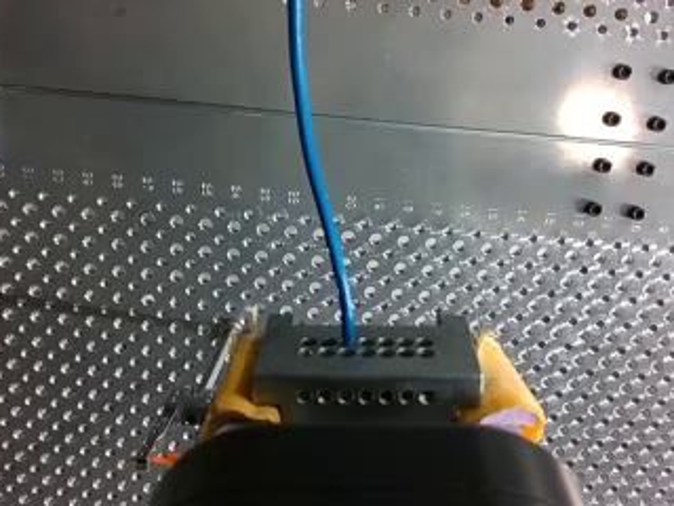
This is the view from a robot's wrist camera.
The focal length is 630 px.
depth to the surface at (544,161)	16.9 in
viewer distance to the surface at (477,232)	17.6 in
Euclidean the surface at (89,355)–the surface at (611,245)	15.3 in
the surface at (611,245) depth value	17.5 in
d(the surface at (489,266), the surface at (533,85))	5.0 in
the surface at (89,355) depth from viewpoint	18.8 in
